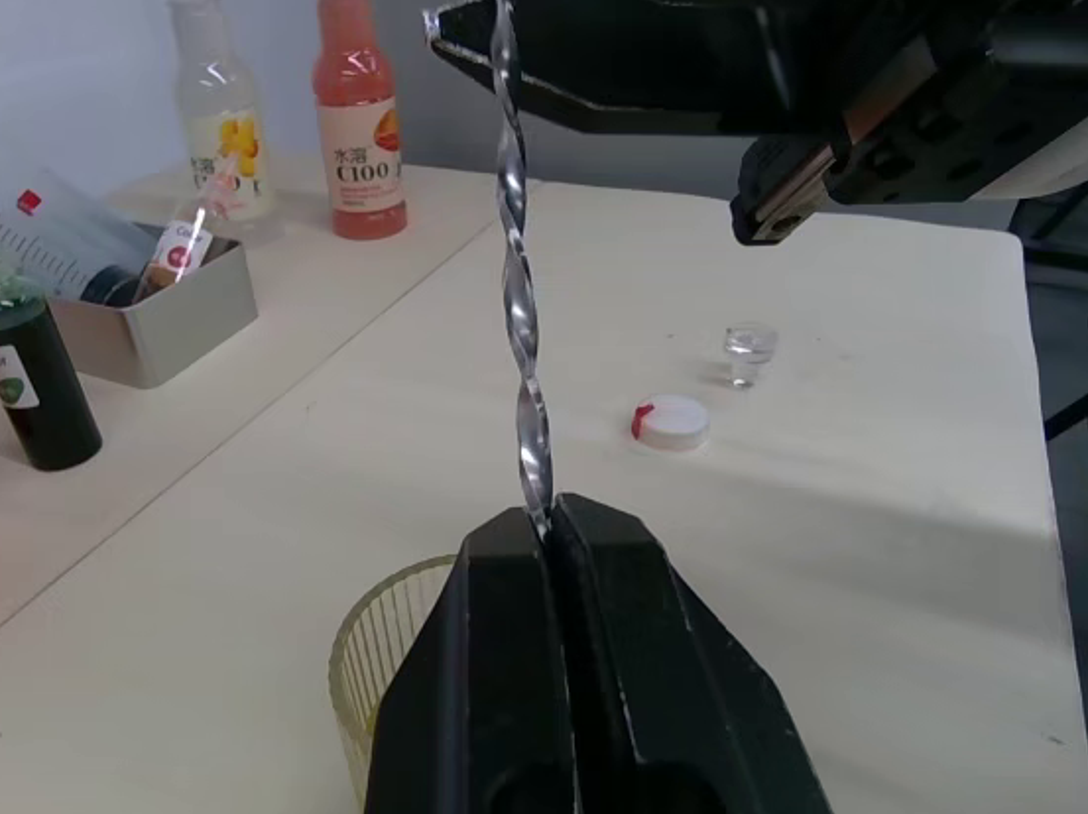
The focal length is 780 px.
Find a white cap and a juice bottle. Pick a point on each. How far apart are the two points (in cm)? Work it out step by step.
White cap: pixel (667, 421), depth ≈ 39.0 cm
Juice bottle: pixel (353, 83), depth ≈ 57.5 cm
Offset in the image plane ≈ 32.2 cm
Depth offset = 57.5 - 39.0 = 18.5 cm
Distance = sqrt(offset in the image plane^2 + depth offset^2) = sqrt(32.2^2 + 18.5^2) = 37.1 cm
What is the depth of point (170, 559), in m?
0.348
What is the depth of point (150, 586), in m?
0.335
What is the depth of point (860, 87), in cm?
13.5
